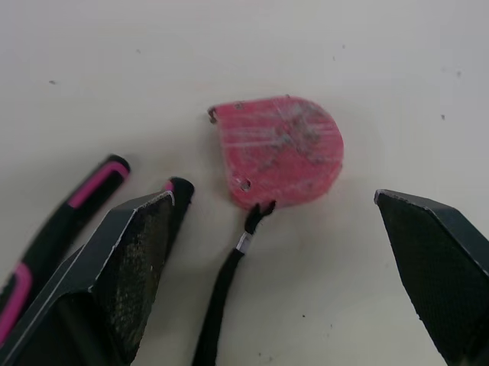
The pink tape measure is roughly 0.055 m across.
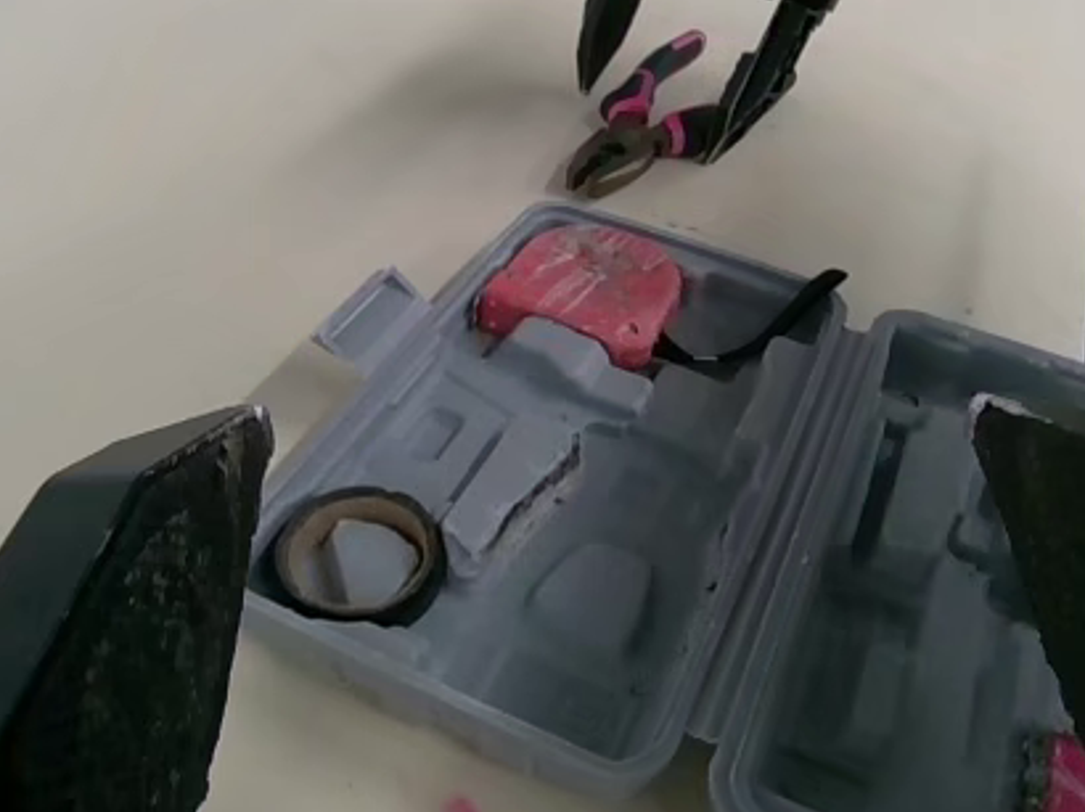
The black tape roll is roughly 0.045 m across.
